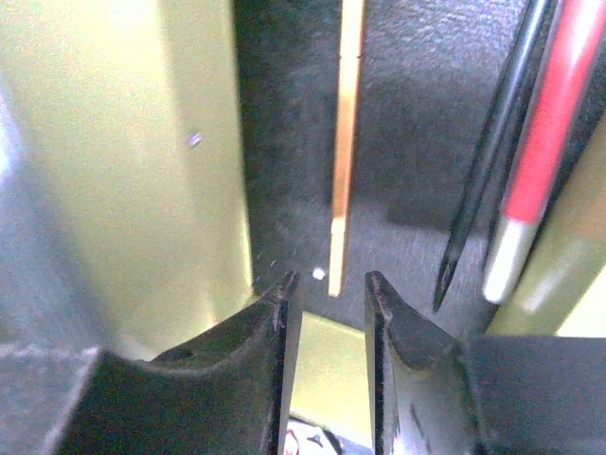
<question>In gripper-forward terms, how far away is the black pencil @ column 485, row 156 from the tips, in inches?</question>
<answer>1 in.</answer>
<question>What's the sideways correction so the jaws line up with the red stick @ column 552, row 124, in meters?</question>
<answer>Right 0.07 m.</answer>
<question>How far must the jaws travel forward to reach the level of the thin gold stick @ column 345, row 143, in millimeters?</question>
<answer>42 mm.</answer>
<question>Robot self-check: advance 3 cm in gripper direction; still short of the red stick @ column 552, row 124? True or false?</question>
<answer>False.</answer>
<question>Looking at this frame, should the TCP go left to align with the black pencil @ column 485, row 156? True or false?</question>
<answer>False.</answer>
